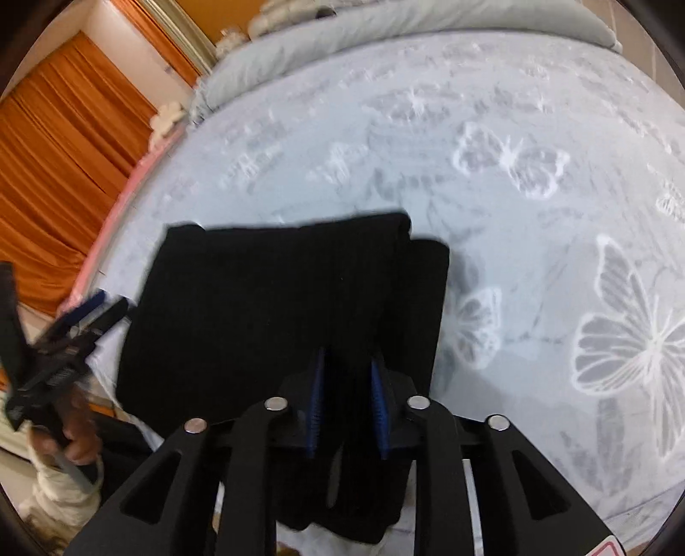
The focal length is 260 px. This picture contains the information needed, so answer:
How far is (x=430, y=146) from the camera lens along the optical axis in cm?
22.7

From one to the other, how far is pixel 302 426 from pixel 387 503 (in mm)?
75

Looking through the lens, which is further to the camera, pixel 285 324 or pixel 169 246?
pixel 169 246

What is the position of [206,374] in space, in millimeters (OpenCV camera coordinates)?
(-99, 63, 166)

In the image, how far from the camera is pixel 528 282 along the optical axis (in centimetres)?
13.8

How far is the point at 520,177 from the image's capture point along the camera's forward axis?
0.170 m

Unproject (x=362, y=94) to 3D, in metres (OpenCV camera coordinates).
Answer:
(0.030, -0.314, 0.349)

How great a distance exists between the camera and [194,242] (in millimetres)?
231

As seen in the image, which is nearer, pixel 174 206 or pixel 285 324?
pixel 285 324

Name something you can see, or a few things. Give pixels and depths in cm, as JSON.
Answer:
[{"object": "pants", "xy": [278, 300], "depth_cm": 16.2}]

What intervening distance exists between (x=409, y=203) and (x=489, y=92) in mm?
234

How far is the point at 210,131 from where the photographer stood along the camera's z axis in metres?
0.709

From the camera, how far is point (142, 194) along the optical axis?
1317mm

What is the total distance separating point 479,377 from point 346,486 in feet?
0.297

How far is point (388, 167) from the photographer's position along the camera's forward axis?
23.4 cm

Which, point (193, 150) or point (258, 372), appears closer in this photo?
point (258, 372)

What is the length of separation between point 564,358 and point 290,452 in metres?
0.148

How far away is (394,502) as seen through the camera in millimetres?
96
